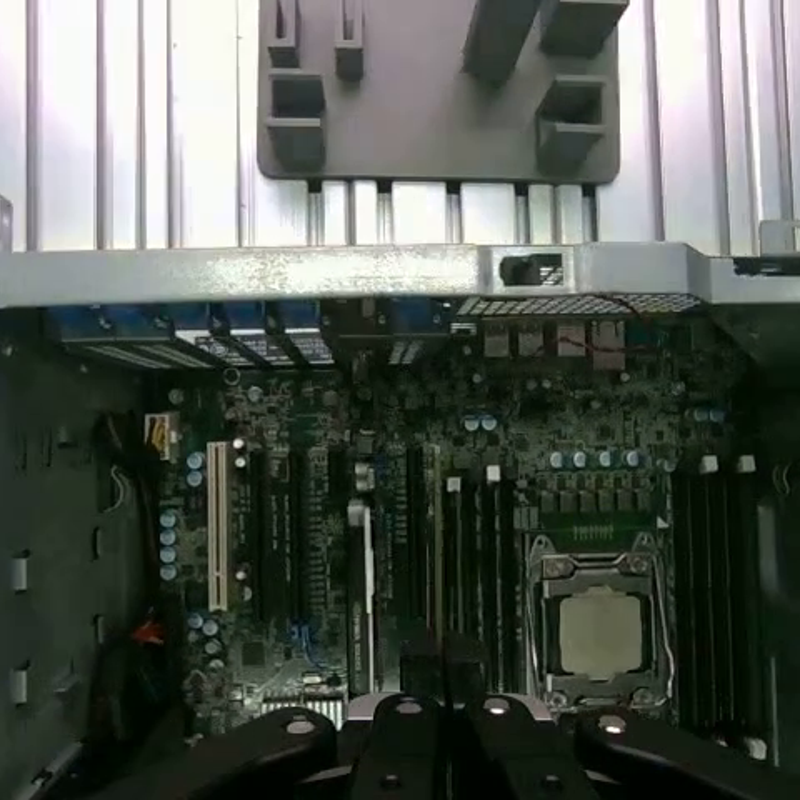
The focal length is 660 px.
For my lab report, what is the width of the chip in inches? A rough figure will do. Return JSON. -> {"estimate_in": 2}
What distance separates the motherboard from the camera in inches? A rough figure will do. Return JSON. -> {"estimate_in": 14}
